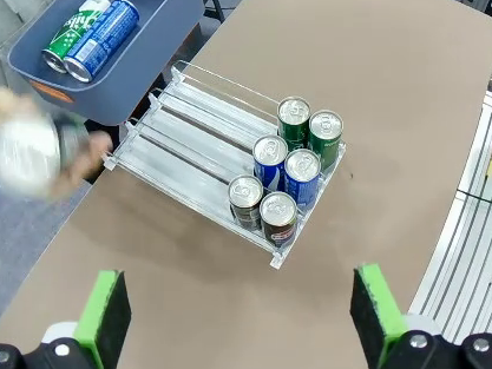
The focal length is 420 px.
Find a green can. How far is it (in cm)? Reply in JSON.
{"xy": [327, 125], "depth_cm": 62.7}
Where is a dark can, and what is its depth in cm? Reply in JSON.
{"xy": [293, 113], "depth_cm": 64.4}
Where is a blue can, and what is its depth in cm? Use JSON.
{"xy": [115, 25], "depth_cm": 61.2}
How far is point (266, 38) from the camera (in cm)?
90.7
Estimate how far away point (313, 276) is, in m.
0.657
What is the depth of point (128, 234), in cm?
71.5
